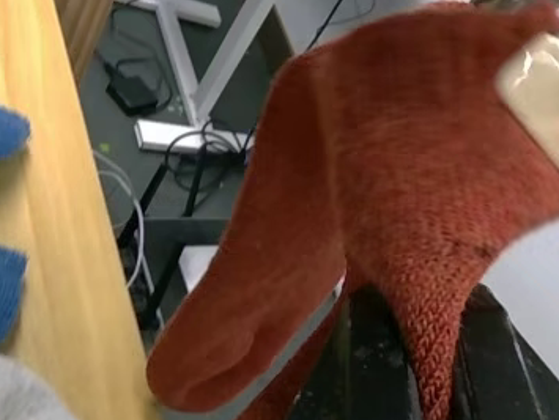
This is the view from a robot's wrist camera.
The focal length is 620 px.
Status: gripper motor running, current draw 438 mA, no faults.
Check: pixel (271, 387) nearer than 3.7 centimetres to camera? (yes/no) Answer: No.
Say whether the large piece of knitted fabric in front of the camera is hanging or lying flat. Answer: Hanging down
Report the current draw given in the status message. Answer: 438 mA
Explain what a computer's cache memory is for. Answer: It keeps frequently used data close to the processor so it can be reached faster.
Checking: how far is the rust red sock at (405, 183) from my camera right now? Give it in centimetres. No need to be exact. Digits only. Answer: 8
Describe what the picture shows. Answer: A rust-red knitted item that looks like a sock hangs close to the camera beside a light wooden surface, with cables and white metal legs on the grey floor behind.
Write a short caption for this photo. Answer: Rust-red knit held above a workspace
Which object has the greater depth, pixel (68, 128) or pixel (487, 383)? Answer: pixel (68, 128)
